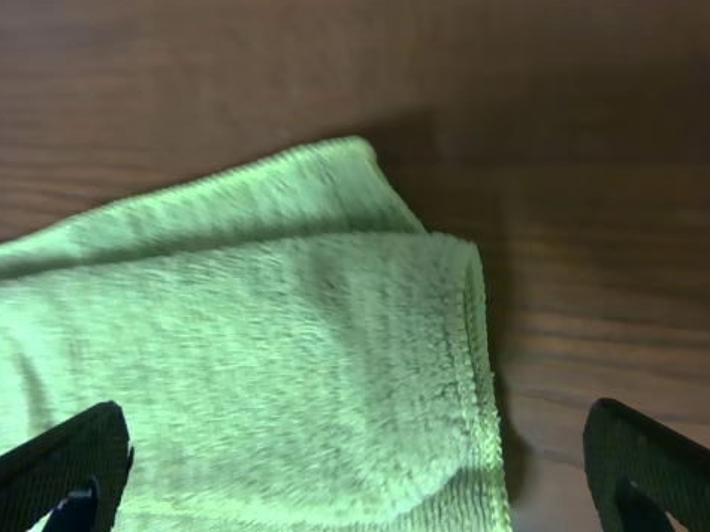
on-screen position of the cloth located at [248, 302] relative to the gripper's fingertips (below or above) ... above
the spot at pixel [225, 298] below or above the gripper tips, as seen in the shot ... above
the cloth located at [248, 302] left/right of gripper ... left
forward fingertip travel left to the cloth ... 2 in
